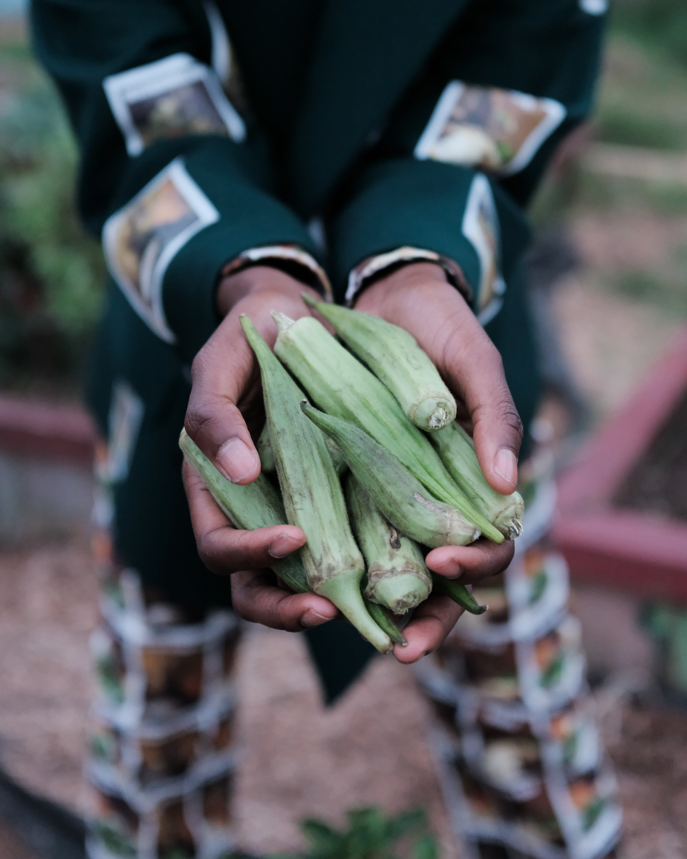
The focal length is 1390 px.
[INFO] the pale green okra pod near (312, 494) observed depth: 26 in
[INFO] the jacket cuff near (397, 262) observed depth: 29 in
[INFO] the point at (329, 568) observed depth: 25 in
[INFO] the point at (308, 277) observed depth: 29 in
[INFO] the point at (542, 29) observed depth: 33 in
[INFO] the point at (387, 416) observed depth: 27 in
